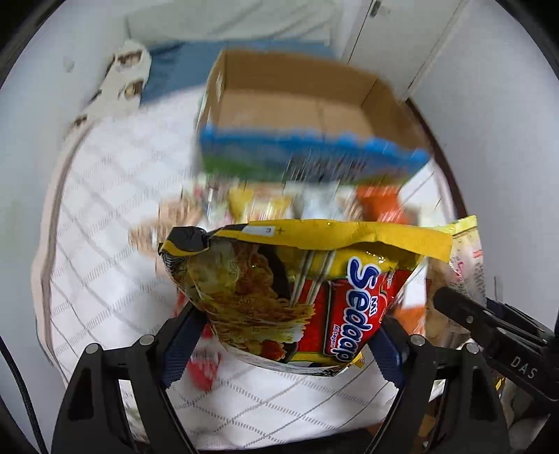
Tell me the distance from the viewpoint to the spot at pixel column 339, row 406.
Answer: 0.240 m.
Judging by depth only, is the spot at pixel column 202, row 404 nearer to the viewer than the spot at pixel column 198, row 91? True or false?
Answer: True.
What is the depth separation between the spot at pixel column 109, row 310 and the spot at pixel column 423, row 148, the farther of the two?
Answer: 0.071 m.
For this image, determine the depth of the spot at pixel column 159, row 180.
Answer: 0.278 m.
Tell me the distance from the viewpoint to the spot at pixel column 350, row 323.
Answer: 0.074 m.
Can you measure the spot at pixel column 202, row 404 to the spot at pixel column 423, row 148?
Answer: 0.537 m.
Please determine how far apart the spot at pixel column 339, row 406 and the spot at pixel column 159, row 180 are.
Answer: 0.438 m.
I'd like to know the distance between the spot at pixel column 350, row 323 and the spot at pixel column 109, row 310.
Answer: 0.316 m.
